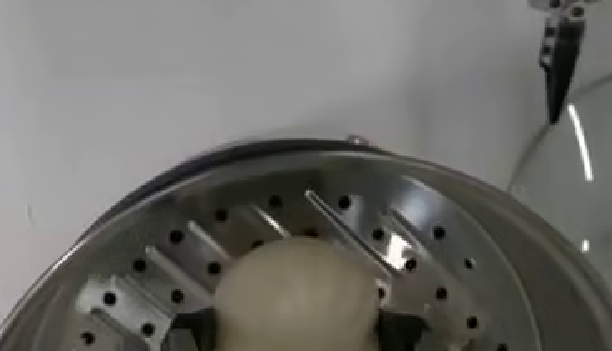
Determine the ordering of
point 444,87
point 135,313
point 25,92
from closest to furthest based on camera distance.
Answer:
point 135,313 → point 25,92 → point 444,87

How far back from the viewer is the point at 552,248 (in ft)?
0.753

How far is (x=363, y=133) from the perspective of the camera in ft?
1.403

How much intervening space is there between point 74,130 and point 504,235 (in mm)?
299

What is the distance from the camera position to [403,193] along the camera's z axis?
28.1 cm

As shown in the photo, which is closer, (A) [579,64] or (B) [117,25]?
(B) [117,25]

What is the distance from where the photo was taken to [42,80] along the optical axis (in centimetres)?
38.2

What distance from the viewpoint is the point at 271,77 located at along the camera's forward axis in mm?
412

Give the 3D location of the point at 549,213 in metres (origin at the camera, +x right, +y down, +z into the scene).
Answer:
(0.201, 0.032, 0.463)

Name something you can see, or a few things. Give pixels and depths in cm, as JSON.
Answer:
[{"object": "perforated tray", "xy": [67, 335], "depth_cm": 25.2}]

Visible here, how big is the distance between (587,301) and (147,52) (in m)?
0.318

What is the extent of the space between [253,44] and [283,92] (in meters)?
0.042

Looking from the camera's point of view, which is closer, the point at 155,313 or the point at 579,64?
the point at 155,313

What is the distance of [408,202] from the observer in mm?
281

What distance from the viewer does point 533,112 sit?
45.2 centimetres

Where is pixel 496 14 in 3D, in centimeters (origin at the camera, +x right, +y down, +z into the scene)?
(14.8, -12.6, 44.1)

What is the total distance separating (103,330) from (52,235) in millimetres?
157

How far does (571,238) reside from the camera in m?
0.469
